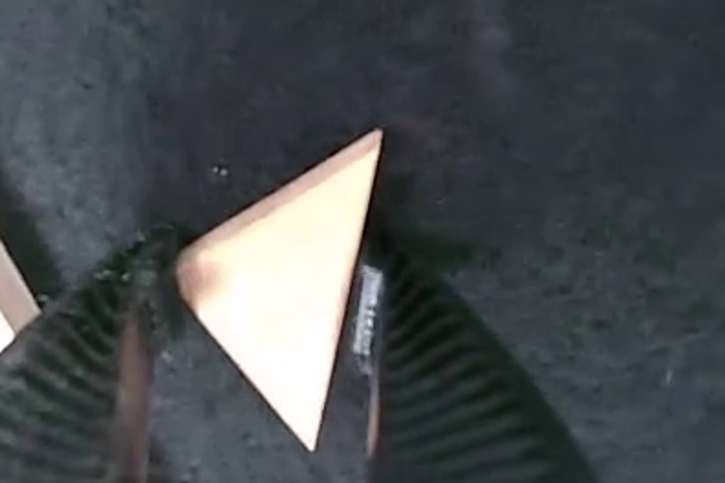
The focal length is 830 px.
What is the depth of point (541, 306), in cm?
11.5
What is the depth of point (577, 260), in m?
0.110
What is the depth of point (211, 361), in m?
0.123
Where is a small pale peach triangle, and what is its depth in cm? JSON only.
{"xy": [282, 273], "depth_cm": 10.9}
